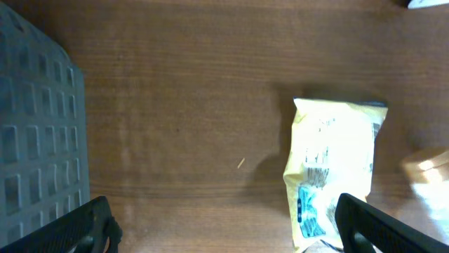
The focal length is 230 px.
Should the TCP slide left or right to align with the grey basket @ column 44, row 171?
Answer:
I'm going with left.
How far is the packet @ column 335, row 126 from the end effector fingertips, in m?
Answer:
Roughly 0.247 metres.
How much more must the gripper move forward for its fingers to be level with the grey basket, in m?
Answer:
Still 0.104 metres.
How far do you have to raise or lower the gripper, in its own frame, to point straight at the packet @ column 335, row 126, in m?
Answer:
It's 0.057 metres down in the gripper's frame.
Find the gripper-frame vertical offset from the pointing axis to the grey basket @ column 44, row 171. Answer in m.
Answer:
Shift 0.062 metres down.
